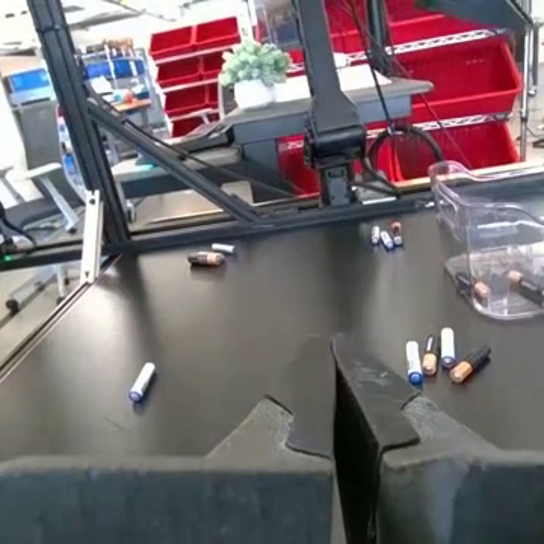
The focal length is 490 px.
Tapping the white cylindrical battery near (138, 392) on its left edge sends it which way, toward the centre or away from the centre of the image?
toward the centre

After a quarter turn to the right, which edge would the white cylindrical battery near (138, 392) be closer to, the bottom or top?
top

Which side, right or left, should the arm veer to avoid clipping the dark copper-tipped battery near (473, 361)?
left

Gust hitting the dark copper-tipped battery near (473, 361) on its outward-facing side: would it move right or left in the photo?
left

